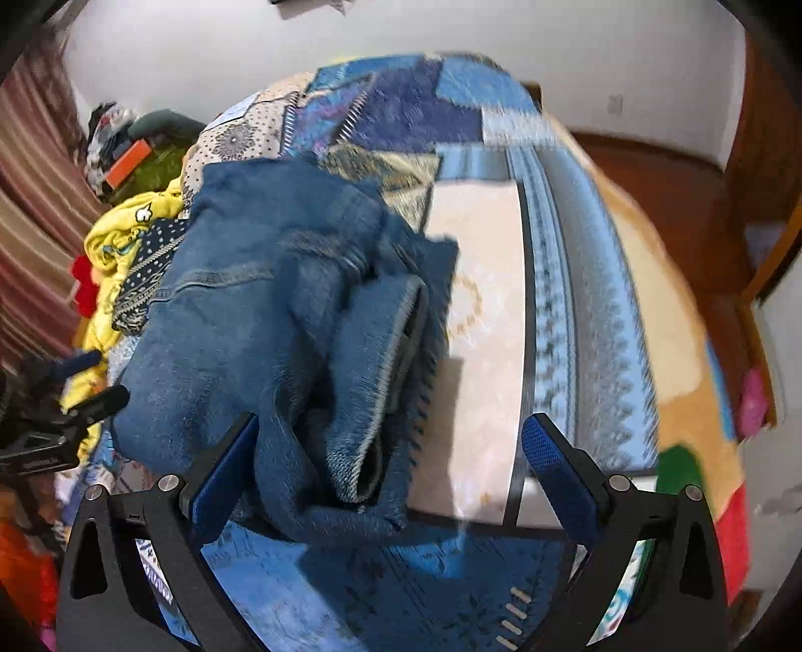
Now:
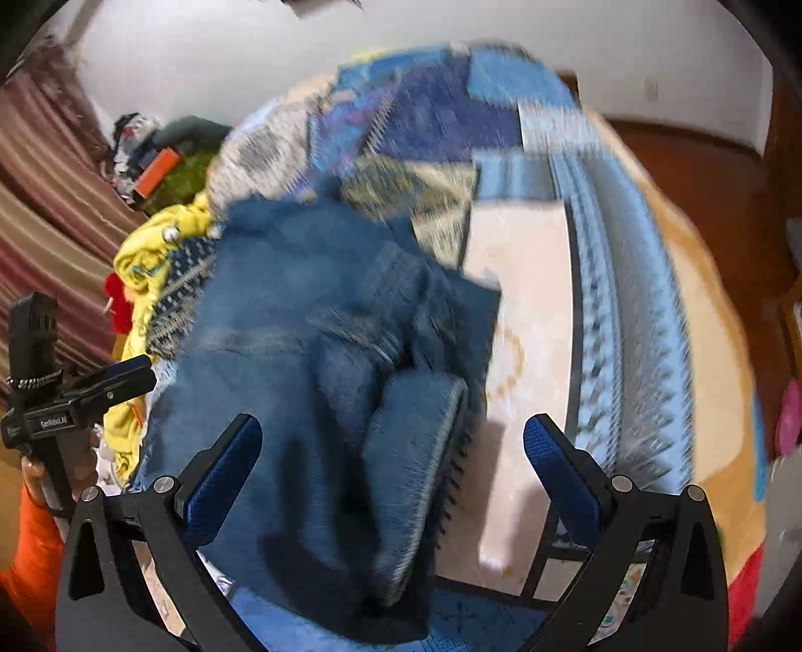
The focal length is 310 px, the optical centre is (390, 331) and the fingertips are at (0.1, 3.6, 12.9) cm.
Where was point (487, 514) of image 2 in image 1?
[457, 441]
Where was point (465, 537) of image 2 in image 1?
[437, 467]
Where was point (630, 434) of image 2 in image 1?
[588, 379]
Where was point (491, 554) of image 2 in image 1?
[466, 483]
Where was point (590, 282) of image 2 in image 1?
[540, 241]
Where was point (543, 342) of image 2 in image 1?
[499, 287]
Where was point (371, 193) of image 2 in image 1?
[342, 173]
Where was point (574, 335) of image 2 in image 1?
[526, 280]
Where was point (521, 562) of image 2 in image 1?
[497, 491]
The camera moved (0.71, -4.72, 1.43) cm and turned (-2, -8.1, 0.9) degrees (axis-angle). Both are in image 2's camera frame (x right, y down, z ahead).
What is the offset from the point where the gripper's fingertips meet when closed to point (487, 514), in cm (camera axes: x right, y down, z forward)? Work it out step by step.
Same point in image 1: (457, 441)
Lens distortion: too large to triangulate
Depth by eye ≈ 14.5 cm
Right of the camera ≈ 5.5 cm
Down from the camera ≈ 10.2 cm
From the fingertips = (right, down, depth) - fingertips = (5.5, 10.2, 14.5) - (0.1, 3.6, 12.9) = (5.4, 6.6, 1.6) cm
Would the fingertips close on that exact spot? no
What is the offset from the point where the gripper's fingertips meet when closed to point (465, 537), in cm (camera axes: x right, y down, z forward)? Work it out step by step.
Same point in image 1: (437, 467)
Lens distortion: too large to triangulate
Depth by eye ≈ 14.2 cm
Right of the camera ≈ 4.3 cm
Down from the camera ≈ 11.5 cm
From the fingertips = (right, down, depth) - fingertips = (4.3, 11.5, 14.2) - (0.1, 3.6, 12.9) = (4.2, 7.9, 1.3) cm
Would the fingertips close on that exact spot? no
